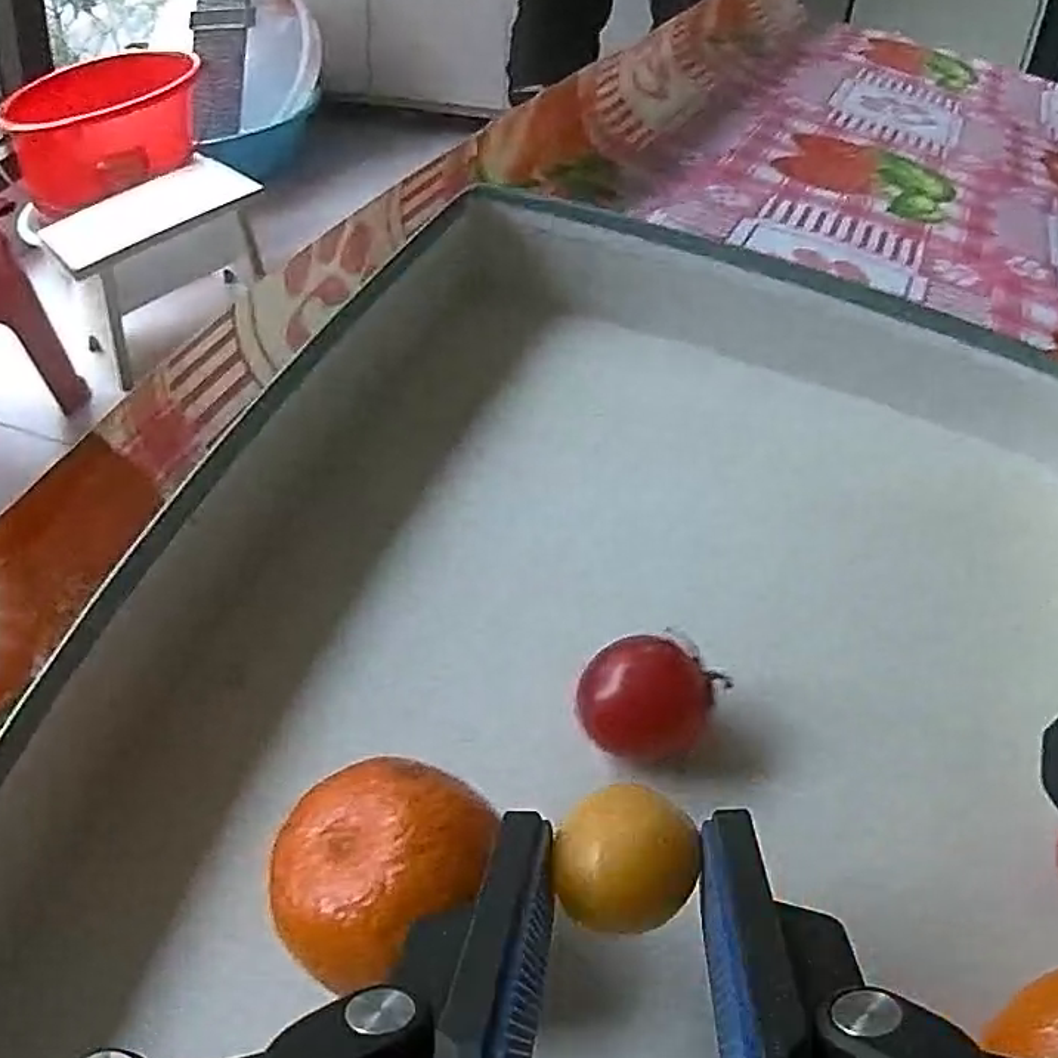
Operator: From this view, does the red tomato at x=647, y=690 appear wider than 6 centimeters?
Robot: Nope.
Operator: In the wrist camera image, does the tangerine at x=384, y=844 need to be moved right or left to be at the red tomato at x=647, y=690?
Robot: right
